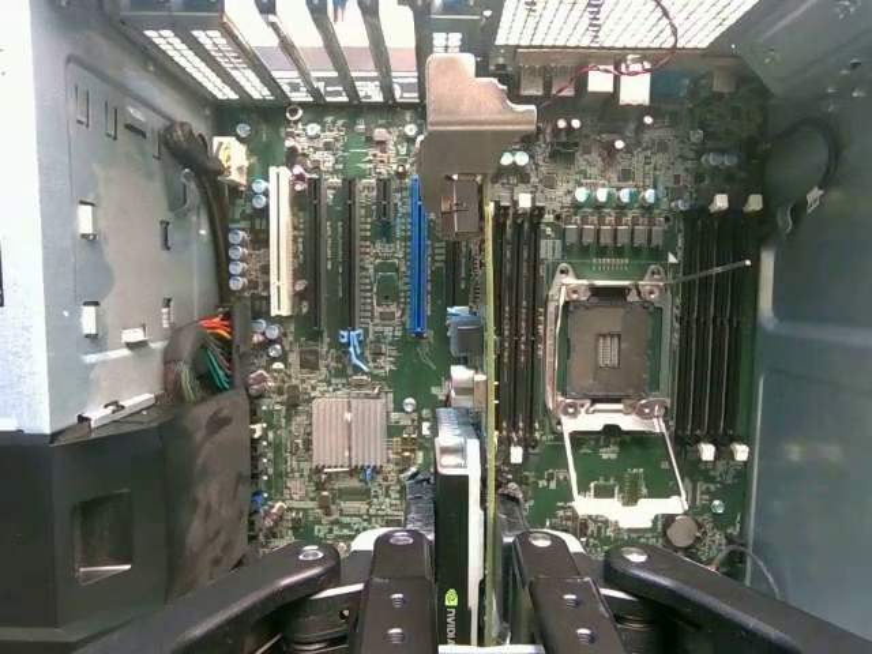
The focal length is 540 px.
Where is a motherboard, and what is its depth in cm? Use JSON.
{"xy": [619, 203], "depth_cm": 31.9}
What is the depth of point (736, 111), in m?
0.32
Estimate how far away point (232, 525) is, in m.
0.28
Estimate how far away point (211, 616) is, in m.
0.08
